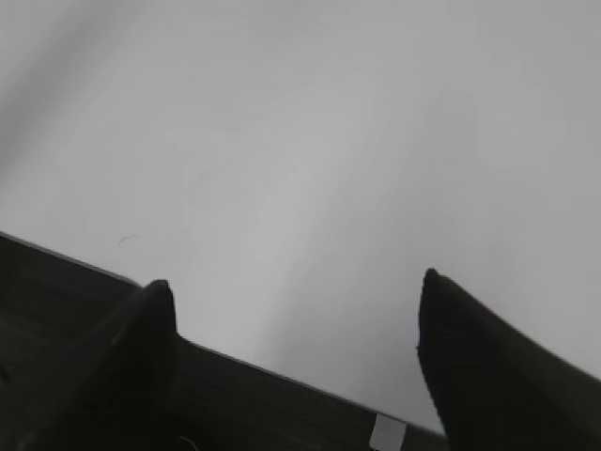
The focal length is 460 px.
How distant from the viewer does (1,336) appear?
1135mm

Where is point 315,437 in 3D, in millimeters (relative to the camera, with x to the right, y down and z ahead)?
(28, 508, 1030)

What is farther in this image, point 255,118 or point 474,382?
point 255,118

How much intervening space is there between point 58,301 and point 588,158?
1.191 meters

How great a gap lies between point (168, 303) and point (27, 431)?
53 mm

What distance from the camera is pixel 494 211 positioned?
0.363m

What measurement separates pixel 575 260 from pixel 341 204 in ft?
0.587

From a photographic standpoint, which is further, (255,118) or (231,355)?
(255,118)

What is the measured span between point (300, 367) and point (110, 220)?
17.8 cm

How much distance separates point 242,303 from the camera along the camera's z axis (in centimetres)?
32.4

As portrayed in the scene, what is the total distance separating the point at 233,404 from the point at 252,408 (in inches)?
1.74

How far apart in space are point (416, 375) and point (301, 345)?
0.257ft

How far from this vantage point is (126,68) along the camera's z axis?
41.4cm

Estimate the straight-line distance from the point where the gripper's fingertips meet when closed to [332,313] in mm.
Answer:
209

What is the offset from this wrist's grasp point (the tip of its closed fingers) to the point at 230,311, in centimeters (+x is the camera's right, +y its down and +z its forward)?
(-4.9, 4.6, 20.0)

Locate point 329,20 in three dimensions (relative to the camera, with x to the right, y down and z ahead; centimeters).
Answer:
(2.6, -18.3, 45.1)

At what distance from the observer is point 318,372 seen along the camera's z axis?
30.6cm

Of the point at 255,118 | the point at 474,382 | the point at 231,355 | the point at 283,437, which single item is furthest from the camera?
the point at 283,437

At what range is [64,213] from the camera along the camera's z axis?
0.349 m

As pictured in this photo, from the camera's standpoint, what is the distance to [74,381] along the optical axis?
0.075 meters

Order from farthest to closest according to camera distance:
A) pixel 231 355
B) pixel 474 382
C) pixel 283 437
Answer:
pixel 283 437 → pixel 231 355 → pixel 474 382

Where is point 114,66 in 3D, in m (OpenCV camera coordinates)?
(-0.168, -0.127, 0.414)

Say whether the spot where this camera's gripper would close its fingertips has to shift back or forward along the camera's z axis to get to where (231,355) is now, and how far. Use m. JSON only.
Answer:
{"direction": "forward", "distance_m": 0.187}

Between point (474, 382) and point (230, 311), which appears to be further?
point (230, 311)

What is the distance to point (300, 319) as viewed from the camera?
0.320m

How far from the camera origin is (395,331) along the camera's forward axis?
0.320 meters

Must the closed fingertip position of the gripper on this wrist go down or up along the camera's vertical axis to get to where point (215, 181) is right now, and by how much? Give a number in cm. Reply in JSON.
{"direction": "up", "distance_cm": 4.7}
